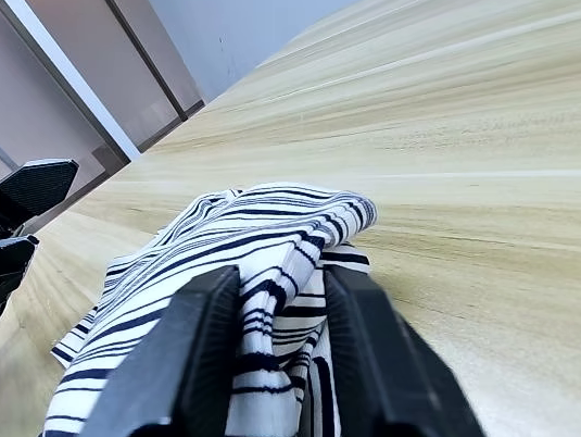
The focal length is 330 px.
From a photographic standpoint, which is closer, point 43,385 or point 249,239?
point 249,239

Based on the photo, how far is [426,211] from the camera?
16.2 centimetres

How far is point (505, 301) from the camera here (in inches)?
4.15

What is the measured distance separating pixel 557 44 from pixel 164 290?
0.949 feet

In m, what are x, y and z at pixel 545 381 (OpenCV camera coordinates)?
(0.068, 0.043, 0.084)

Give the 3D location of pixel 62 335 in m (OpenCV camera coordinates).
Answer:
(-0.175, 0.089, 0.244)

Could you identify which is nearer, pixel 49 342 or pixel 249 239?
pixel 249 239

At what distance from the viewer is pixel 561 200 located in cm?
12.8

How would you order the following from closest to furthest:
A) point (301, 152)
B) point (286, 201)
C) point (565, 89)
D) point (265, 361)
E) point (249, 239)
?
point (265, 361), point (249, 239), point (286, 201), point (565, 89), point (301, 152)

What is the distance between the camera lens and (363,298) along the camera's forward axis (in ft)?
0.24

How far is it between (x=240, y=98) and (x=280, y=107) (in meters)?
0.21

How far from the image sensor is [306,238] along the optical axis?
11.0cm

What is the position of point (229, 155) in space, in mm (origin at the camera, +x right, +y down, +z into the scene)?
(-71, -72, 395)

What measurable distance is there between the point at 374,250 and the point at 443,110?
0.437ft

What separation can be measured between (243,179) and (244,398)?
0.26 m

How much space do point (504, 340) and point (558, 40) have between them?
0.24 m

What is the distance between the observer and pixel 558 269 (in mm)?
107

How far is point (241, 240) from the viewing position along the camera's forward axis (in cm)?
12.4

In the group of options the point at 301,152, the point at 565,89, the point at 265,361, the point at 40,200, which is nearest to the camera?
the point at 265,361

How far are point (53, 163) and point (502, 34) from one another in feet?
1.18

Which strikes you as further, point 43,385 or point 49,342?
point 49,342

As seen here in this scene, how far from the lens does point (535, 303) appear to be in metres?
0.10

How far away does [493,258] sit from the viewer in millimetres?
123
